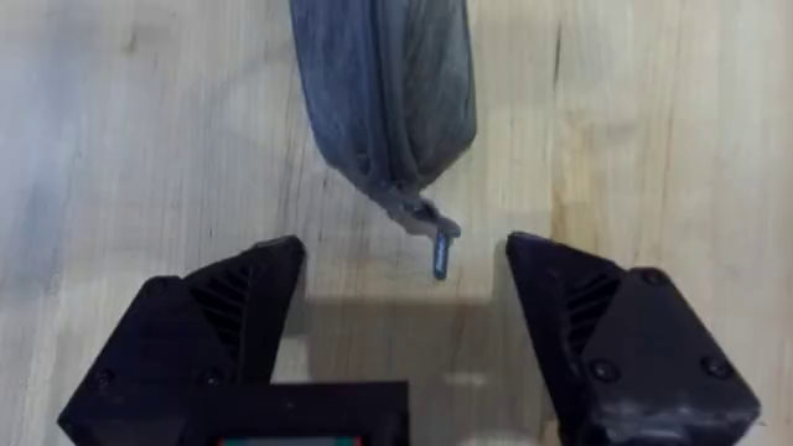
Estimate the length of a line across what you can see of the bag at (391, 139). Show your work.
Physical size ≈ 7.1 cm
Edge pixels: (316, 139), (472, 139)
Apparent size = 472 − 316 = 156 px
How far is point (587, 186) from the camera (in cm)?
23.5
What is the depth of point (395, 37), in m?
0.137
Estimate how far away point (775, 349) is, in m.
0.240
